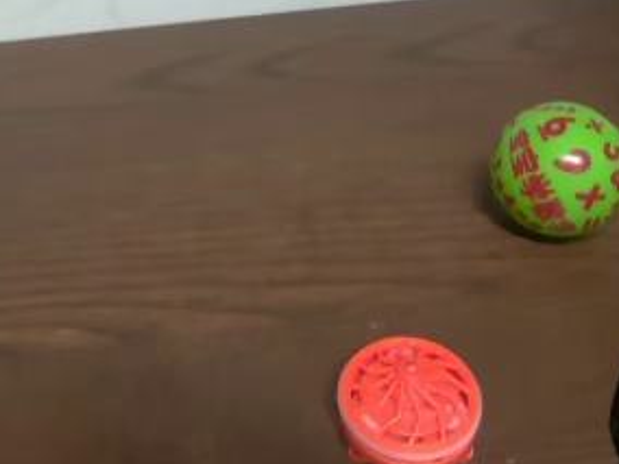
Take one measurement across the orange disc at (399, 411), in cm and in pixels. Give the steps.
True span ≈ 5.2 cm
Edges: (338, 411), (482, 411)
Span in the image = 482 - 338 = 144 px
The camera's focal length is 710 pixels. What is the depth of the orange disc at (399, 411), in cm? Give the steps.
Distance from the camera = focal length * true span / span in the image = 710 * 5.2 / 144 = 25.6 cm
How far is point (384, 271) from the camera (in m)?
0.347
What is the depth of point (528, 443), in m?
0.265
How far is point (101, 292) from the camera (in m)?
0.345
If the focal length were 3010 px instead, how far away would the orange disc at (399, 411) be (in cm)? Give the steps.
Distance from the camera = focal length * true span / span in the image = 3010 * 5.2 / 144 = 108.7 cm
